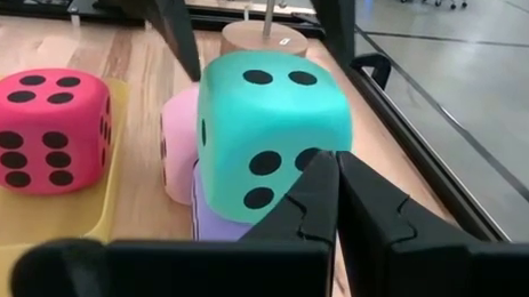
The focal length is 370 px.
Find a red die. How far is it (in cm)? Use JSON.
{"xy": [45, 129], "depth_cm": 27.0}
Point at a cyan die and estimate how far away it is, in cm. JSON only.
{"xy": [265, 129], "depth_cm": 18.5}
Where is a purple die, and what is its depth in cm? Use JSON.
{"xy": [219, 223], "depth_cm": 22.6}
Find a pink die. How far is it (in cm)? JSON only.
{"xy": [176, 160], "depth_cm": 28.7}
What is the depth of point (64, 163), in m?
0.287
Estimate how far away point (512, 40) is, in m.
3.944
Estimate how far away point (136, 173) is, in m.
0.345
